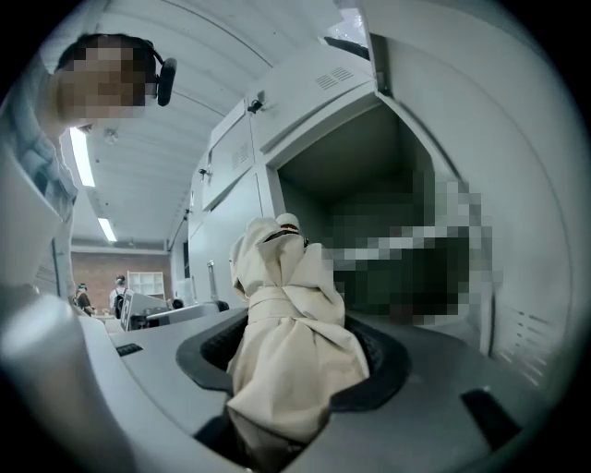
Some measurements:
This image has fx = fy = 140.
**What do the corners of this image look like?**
Dark and rounded off

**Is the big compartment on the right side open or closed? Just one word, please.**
Open

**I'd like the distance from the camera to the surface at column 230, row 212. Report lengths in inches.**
12.8 inches

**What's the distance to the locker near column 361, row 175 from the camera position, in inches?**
15.2 inches

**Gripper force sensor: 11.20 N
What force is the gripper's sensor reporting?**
11.20 N

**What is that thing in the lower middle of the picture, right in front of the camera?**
A bundle of beige fabric

